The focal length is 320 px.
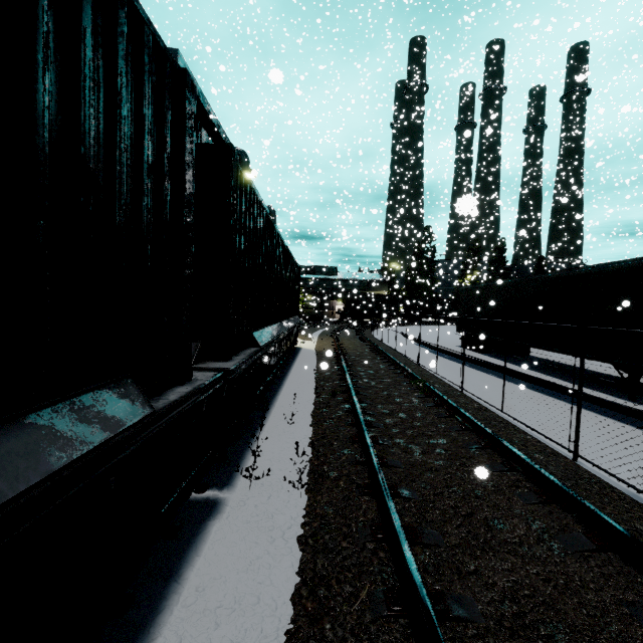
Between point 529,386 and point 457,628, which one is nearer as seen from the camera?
point 457,628

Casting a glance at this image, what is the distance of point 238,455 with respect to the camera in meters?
4.49

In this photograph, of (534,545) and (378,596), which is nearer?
(378,596)

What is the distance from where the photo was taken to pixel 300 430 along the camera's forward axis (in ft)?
18.9

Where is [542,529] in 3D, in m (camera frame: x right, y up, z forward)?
(2.24, -2.12, 3.27)

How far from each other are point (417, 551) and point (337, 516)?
850 millimetres

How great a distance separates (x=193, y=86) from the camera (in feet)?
9.22

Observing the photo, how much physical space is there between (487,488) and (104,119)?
201 inches

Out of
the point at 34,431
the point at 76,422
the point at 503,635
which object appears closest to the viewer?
the point at 34,431

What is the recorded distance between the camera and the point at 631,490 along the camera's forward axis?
432 cm

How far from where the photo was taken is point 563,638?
86.0 inches

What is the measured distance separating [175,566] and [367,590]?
1532 mm

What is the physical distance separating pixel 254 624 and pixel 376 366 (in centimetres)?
1026

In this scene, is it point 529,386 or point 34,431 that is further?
point 529,386

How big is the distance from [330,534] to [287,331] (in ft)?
21.6

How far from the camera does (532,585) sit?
2.61 m

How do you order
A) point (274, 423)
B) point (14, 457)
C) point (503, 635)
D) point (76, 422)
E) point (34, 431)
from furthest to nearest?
point (274, 423), point (503, 635), point (76, 422), point (34, 431), point (14, 457)

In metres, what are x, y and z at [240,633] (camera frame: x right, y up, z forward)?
(-0.54, -2.09, 2.15)

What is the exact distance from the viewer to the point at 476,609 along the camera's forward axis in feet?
7.77

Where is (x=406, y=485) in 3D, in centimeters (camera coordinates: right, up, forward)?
(105, -204, 399)

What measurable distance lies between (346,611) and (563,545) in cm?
225

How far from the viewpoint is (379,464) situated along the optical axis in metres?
4.05

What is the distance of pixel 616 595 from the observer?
2.53m
